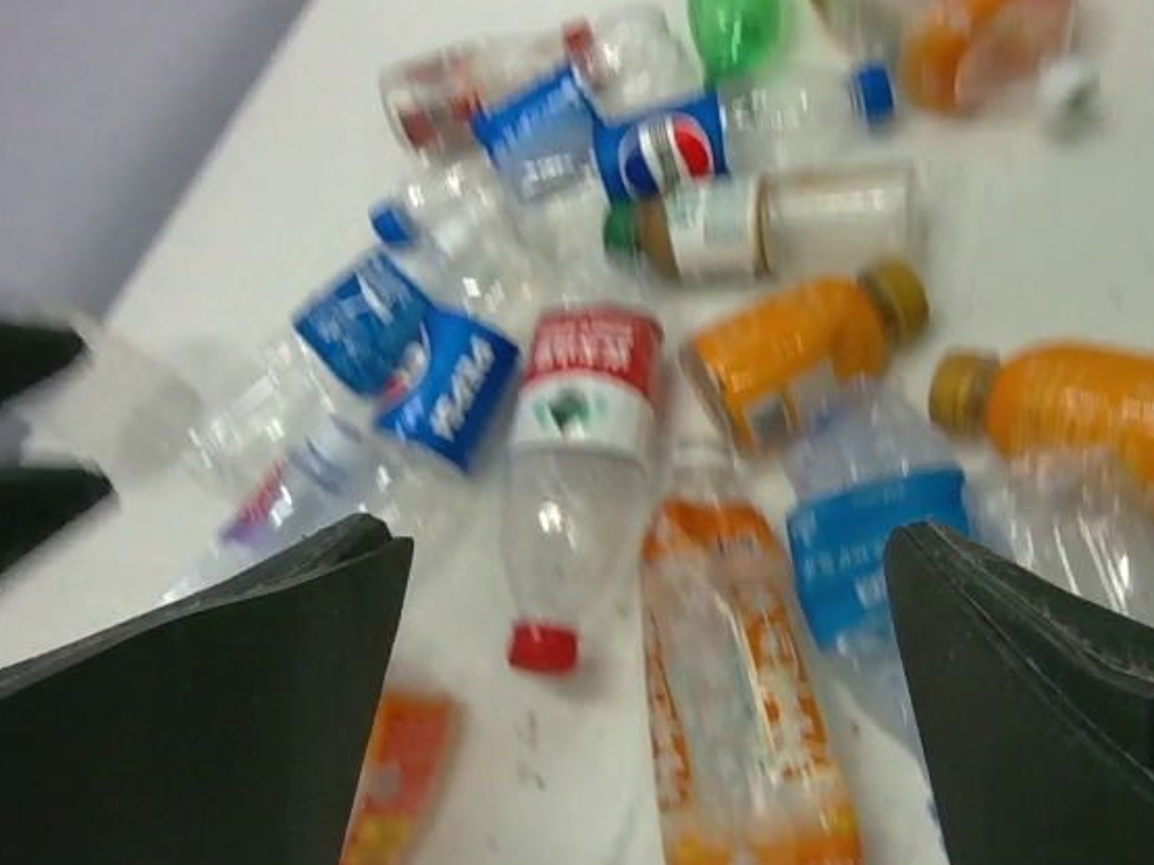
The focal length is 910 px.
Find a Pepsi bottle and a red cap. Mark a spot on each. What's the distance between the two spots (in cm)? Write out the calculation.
Pepsi bottle: pixel (768, 123), depth ~ 51.5 cm
Red cap: pixel (547, 645), depth ~ 40.4 cm
Offset in the image plane ~ 29.3 cm
Depth offset = 51.5 - 40.4 = 11.1 cm
Distance = sqrt(offset in the image plane**2 + depth offset**2) = sqrt(29.3**2 + 11.1**2) = 31.3 cm
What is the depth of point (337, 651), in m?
0.120
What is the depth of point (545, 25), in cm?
67.9
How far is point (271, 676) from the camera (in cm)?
9.9
